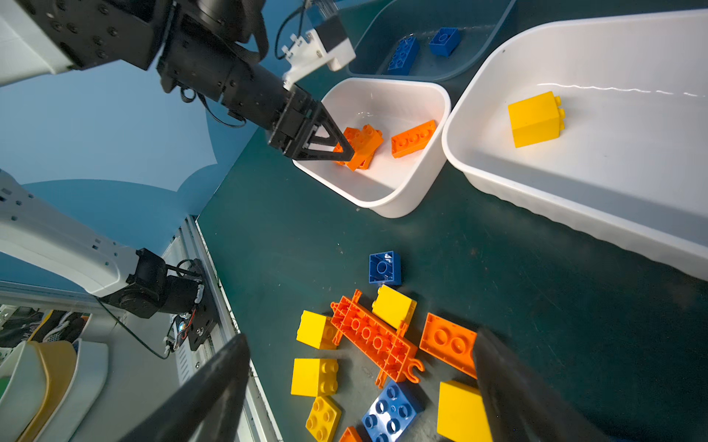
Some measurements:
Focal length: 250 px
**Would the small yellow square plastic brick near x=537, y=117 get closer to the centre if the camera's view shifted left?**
no

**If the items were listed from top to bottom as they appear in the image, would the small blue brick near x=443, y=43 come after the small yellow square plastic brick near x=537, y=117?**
no

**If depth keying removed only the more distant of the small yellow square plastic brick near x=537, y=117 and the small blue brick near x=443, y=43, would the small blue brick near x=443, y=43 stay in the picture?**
no

